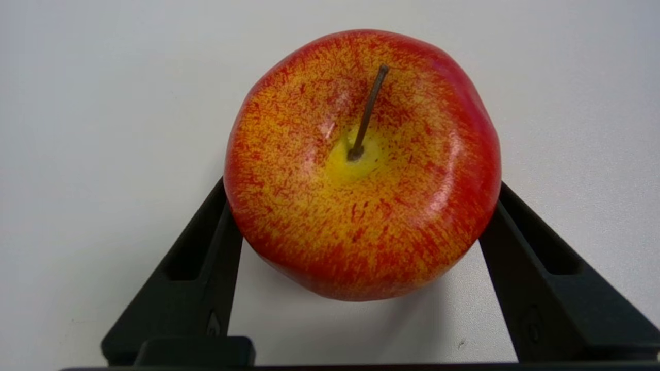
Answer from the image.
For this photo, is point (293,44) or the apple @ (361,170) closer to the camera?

The apple @ (361,170).

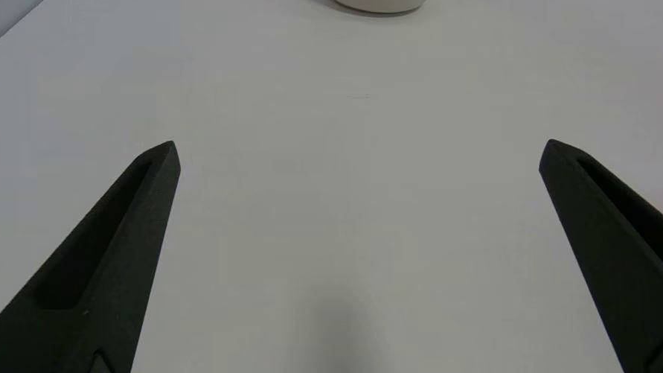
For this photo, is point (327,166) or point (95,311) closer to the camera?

Point (95,311).

